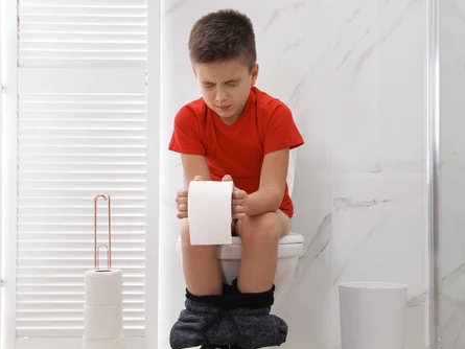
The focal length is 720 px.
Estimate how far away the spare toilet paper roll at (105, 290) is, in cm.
211.5
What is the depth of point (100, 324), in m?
2.113
